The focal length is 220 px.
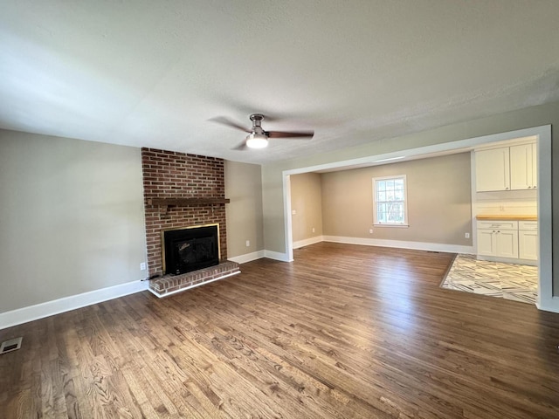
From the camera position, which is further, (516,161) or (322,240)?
(322,240)

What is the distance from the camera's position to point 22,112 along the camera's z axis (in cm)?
240

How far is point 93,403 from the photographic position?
65.8 inches

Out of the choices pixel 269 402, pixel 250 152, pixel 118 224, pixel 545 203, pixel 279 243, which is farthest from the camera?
pixel 279 243

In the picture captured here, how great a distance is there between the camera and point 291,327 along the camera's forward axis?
258cm

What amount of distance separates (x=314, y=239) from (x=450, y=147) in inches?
196

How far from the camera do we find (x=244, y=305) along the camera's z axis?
10.5 feet

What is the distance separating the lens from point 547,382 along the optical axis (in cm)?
167

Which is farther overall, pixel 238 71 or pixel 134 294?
pixel 134 294

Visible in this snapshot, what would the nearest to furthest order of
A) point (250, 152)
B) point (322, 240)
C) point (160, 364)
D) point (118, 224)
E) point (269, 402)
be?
point (269, 402) → point (160, 364) → point (118, 224) → point (250, 152) → point (322, 240)

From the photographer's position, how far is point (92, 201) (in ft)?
11.4

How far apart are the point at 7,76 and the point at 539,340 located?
5163 mm

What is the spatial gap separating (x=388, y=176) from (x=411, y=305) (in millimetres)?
4368

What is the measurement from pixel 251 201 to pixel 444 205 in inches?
191

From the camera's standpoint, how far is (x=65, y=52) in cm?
149

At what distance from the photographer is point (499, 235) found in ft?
15.1

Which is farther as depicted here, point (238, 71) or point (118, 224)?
point (118, 224)

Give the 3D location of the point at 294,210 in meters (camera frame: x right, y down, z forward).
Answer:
(0.48, 0.04, 7.05)

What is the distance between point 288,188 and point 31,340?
15.3 ft

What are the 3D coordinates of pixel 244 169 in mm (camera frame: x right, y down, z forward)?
(-857, -987, 5582)

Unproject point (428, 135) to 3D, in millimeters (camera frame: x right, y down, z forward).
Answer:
(2283, -1131, 3445)

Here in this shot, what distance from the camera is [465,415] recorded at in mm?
1446

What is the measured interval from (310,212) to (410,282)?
4.13 m
